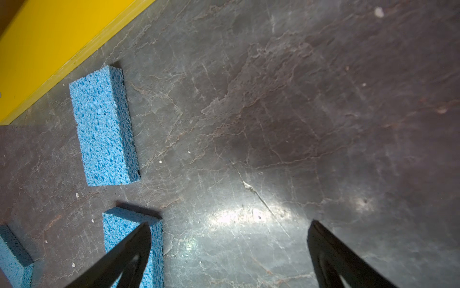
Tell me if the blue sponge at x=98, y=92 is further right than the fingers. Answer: No
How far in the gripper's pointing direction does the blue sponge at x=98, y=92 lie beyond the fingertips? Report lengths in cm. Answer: 12.0
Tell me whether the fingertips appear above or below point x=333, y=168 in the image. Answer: Below
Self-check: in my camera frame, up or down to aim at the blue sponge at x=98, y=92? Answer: up
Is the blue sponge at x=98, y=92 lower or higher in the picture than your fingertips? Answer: Higher
